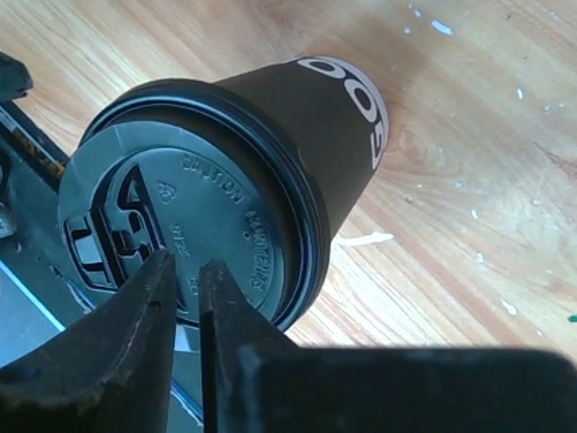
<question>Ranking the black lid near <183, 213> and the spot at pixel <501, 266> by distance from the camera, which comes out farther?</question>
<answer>The spot at pixel <501, 266></answer>
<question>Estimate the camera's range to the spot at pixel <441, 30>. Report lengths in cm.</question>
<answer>23.0 cm</answer>
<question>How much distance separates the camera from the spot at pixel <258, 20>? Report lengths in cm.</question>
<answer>26.3 cm</answer>
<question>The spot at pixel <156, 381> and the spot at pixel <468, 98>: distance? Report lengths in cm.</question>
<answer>17.6 cm</answer>
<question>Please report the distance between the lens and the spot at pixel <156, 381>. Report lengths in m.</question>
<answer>0.112 m</answer>
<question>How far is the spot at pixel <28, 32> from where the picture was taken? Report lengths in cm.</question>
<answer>33.6 cm</answer>
